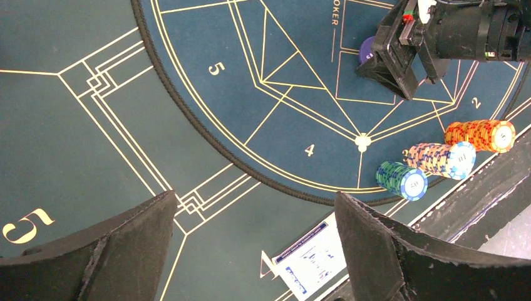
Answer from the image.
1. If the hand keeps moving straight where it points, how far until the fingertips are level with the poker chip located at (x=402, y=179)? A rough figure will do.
0.11 m.
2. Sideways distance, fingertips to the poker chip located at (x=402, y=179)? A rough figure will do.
0.17 m to the right.
